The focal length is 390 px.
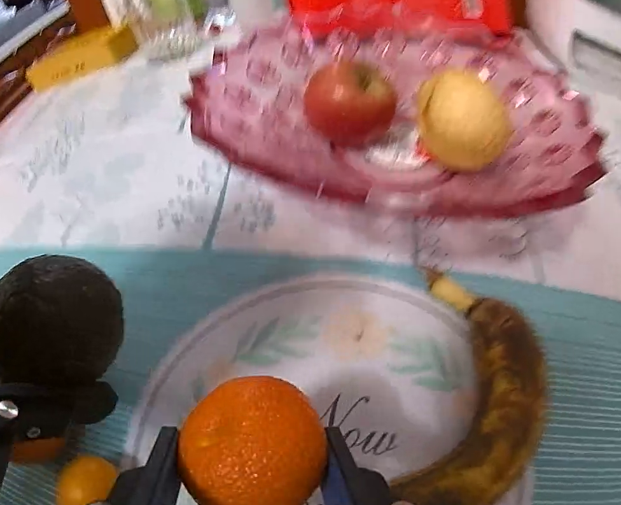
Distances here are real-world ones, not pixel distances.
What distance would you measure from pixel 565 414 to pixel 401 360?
3.84 inches

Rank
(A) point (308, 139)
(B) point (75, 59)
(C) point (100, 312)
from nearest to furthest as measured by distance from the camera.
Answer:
(C) point (100, 312)
(A) point (308, 139)
(B) point (75, 59)

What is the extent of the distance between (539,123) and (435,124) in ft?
0.295

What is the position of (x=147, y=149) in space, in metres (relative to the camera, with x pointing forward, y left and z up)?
(0.318, 0.139, 0.097)

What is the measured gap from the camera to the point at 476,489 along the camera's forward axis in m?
0.119

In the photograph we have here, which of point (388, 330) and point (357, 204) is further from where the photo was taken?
point (388, 330)

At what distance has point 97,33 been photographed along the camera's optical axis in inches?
19.64

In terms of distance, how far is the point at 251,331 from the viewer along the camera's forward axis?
0.200 m

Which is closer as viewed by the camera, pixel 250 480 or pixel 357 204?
pixel 250 480

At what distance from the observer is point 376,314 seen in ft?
0.660

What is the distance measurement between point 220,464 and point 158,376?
118 mm

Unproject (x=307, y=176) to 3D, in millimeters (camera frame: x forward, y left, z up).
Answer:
(168, 1, 33)

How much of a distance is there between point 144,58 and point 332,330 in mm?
500

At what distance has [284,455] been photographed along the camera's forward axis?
3.51 inches

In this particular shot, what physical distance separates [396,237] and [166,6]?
0.408 metres

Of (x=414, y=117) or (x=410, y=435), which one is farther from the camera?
(x=414, y=117)

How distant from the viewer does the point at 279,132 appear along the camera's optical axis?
269mm

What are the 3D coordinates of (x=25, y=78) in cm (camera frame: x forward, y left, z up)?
(114.1, 106.9, 78.0)

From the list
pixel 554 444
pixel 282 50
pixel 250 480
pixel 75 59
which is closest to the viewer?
pixel 250 480

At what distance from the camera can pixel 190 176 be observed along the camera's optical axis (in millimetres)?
286

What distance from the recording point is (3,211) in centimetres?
30.5

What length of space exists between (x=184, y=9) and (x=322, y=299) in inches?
17.00

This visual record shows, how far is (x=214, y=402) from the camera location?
3.92 inches
